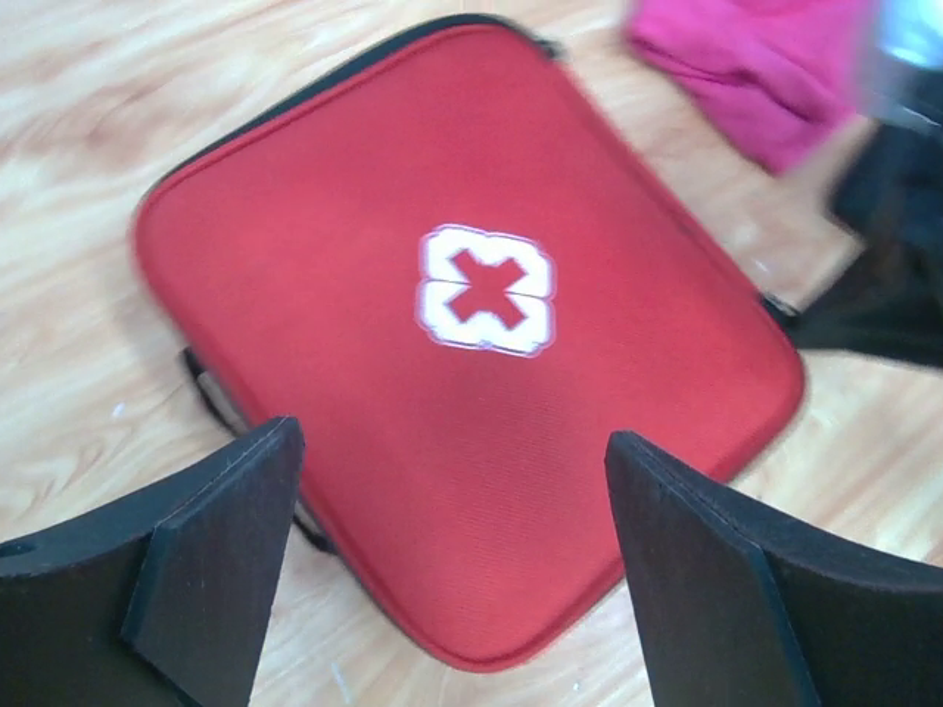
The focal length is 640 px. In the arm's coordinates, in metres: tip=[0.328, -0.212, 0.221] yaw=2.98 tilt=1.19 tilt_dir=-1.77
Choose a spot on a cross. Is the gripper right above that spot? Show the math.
Cross: at (484, 298)
Going straight down, the gripper lands at: (426, 490)
Error right in the picture ≈ 0.022 m
Error up in the picture ≈ 0.081 m
Picture right, in the arm's axes = (cos(yaw), sin(yaw)) = (cos(2.98), sin(2.98)) = (-0.987, 0.161)
Picture up, in the arm's axes = (-sin(yaw), cos(yaw)) = (-0.161, -0.987)
Move = error right * picture right + error up * picture up = 0.022 * (-0.987, 0.161) + 0.081 * (-0.161, -0.987) = (-0.035, -0.076) m
Goal = tip + move = (0.328, -0.212) + (-0.035, -0.076) = (0.293, -0.288) m
Length of the move = sqrt((-0.035)^2 + (-0.076)^2) = 0.084 m
Lined up (within 0.02 m)? 0.084 >= 0.02, so no
